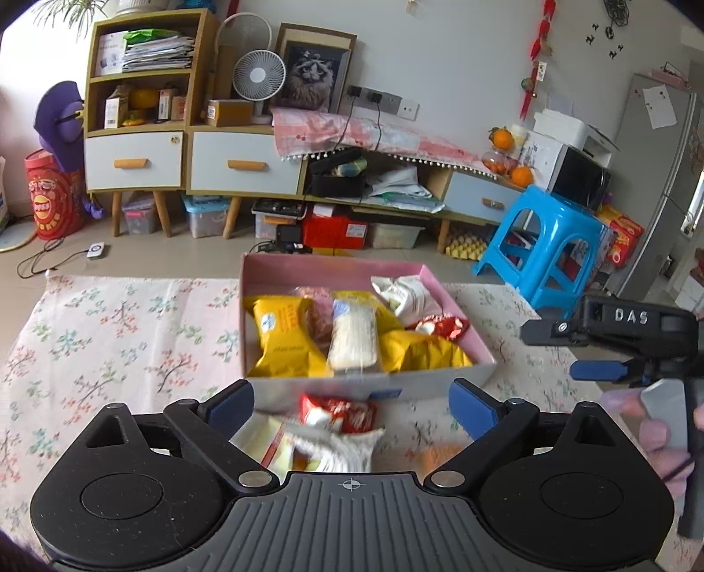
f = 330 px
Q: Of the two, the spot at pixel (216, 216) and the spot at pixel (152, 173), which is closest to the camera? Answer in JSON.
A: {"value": "spot at pixel (152, 173)"}
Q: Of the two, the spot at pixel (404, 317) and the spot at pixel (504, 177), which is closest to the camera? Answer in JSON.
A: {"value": "spot at pixel (404, 317)"}
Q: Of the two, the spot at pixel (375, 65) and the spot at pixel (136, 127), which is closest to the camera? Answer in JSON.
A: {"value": "spot at pixel (136, 127)"}
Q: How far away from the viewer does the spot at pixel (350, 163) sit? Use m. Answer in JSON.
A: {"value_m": 1.007}
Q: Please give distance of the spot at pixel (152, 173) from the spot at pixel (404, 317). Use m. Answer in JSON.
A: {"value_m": 0.949}
